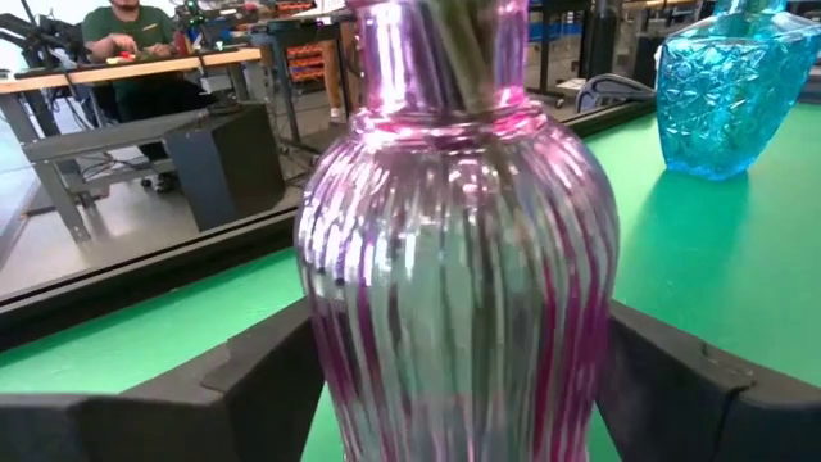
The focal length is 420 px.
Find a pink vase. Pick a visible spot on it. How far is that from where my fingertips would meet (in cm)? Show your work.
Where the fingertips would meet: at (452, 307), depth ≈ 11.0 cm
Pink vase: at (457, 295), depth ≈ 6.9 cm
Ahead = object depth − fingertip depth = 6.9 − 11.0 = -4.1 cm
Right of the fingertips ≈ -0.3 cm
Down from the fingertips ≈ -0.9 cm
Straight-line distance = √(ahead² + right² + down²) = √((-4.1)² + (-0.3)² + (-0.9)²) = 4.2 cm
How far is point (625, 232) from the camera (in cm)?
23.7
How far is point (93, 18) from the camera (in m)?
2.324
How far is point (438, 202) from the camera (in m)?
0.070
